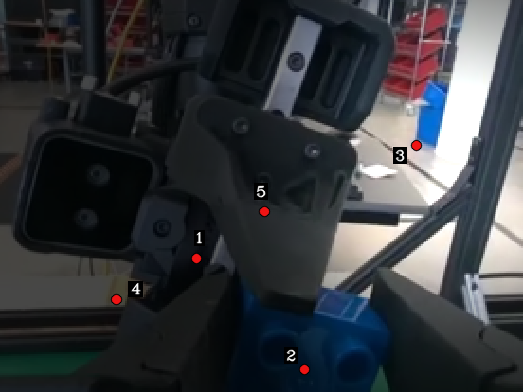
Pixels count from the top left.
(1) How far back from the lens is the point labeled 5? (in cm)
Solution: 12.7
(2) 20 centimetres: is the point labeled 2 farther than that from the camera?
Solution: No
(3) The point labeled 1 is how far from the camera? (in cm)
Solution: 17.5
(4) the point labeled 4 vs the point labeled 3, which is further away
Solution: point labeled 3
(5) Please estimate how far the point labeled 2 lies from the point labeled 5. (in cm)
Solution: 4.8
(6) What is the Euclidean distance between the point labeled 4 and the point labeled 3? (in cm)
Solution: 423.1
